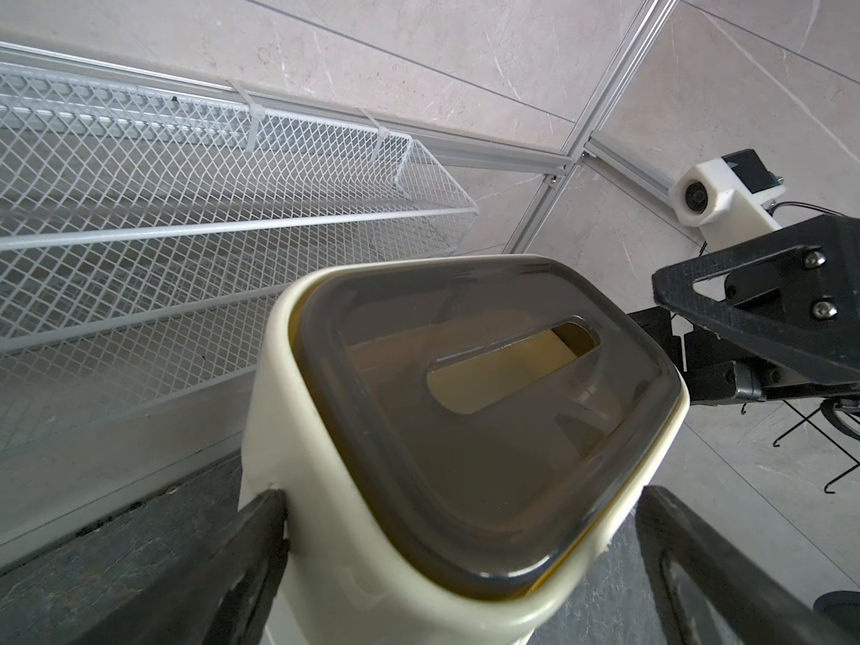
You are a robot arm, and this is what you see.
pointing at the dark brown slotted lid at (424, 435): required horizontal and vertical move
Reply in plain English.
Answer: Aligning the claw with the dark brown slotted lid at (424, 435) in the gripper frame takes 11 mm left and 14 mm up.
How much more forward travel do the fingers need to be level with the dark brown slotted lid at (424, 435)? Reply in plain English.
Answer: Ignoring sideways offset, the dark brown slotted lid at (424, 435) is ahead of the fingertips along the gripper's axis by 12 mm.
